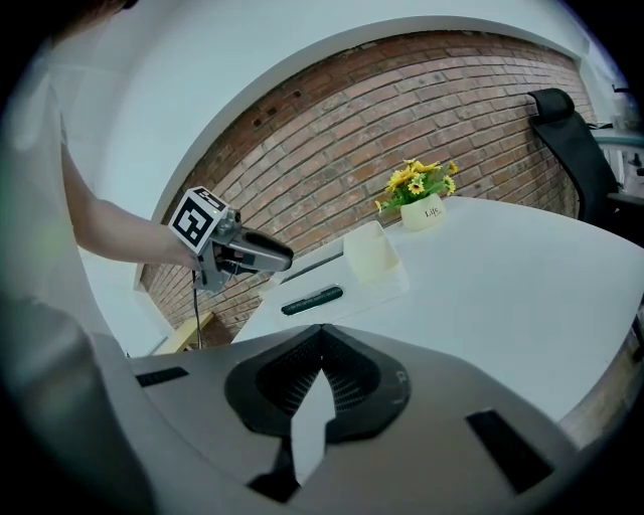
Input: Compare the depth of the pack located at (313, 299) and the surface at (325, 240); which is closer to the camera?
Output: The pack located at (313, 299) is closer to the camera.
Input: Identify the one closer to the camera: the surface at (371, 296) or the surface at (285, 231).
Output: Pretty sure it's the surface at (371, 296).
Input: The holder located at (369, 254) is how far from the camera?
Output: Close to 24.4 cm.
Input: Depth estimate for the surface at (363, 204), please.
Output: About 53.4 cm.
